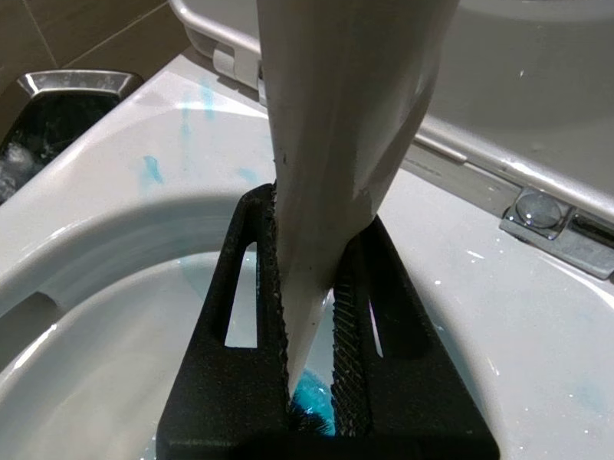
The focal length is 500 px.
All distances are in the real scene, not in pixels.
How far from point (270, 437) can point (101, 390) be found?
0.33 meters

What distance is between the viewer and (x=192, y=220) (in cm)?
31.7

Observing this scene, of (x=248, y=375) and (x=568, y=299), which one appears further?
(x=568, y=299)

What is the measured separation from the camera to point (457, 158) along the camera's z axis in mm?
274

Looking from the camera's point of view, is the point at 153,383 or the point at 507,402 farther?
the point at 153,383

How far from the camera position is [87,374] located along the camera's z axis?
1.113ft

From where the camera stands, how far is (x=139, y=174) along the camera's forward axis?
305 mm

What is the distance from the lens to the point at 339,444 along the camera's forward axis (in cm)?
6.3

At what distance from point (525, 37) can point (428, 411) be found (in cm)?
19.7

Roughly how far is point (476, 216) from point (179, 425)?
0.24 m

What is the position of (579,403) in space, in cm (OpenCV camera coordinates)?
(11.9, 7.6, 22.8)

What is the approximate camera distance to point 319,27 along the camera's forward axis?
0.06 meters

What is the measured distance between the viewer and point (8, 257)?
0.889 ft

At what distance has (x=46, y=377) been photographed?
1.041 feet

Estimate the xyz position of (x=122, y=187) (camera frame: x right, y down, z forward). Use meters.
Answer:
(-0.117, -0.027, 0.299)

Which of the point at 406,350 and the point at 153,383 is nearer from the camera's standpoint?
the point at 406,350

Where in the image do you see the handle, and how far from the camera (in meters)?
(345, 89), 0.071 meters

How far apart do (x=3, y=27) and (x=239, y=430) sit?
60.5 cm
